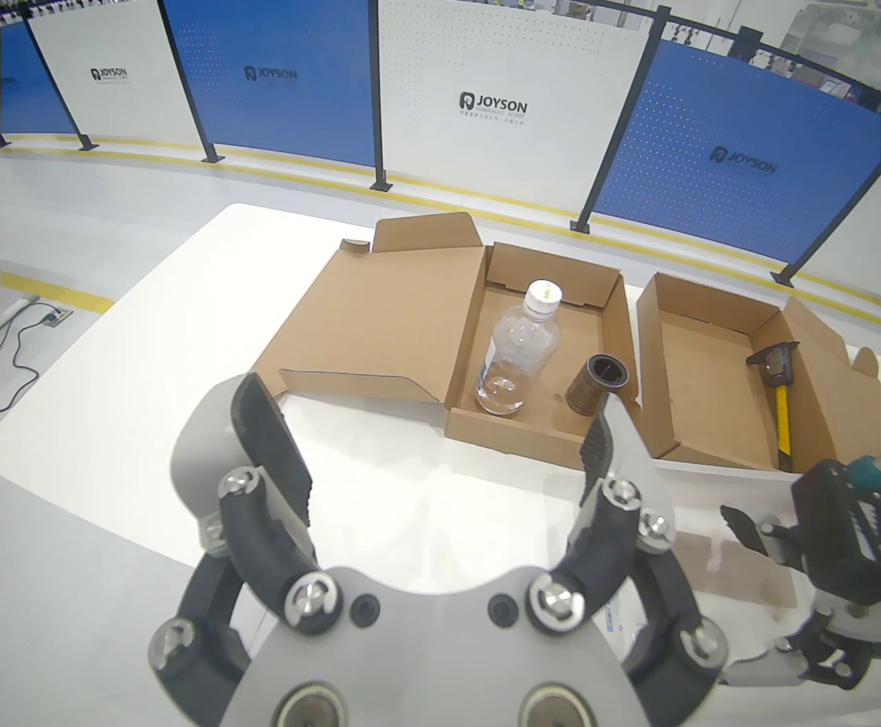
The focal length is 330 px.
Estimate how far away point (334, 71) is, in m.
1.919
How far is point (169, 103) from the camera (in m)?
2.303
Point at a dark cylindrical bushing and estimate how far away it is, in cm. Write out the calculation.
Position in the image: (603, 374)
Endpoints: (570, 407), (618, 360)
Apparent span = sqrt((618 - 570)^2 + (407 - 360)^2) = 67 px
Physical span: about 8.2 cm
Depth = focal length * physical span / apparent span = 330 * 8.2 / 67 = 40.4 cm
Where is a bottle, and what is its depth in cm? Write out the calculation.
Position in the image: (524, 341)
Endpoints: (493, 330), (546, 362)
Apparent span = sqrt((546 - 493)^2 + (362 - 330)^2) = 62 px
Physical span: about 6.1 cm
Depth = focal length * physical span / apparent span = 330 * 6.1 / 62 = 32.5 cm
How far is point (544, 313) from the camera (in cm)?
29.4
